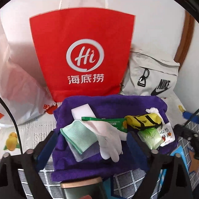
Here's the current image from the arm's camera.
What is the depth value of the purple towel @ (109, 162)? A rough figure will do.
approx. 186mm

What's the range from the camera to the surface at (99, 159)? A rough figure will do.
approx. 188mm

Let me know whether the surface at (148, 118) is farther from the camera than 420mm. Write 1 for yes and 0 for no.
0

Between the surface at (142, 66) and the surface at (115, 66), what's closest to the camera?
the surface at (115, 66)

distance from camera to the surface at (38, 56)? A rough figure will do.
approx. 167mm

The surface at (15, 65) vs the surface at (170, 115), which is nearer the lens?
the surface at (15, 65)

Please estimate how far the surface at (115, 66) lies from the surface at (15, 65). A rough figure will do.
approx. 257mm

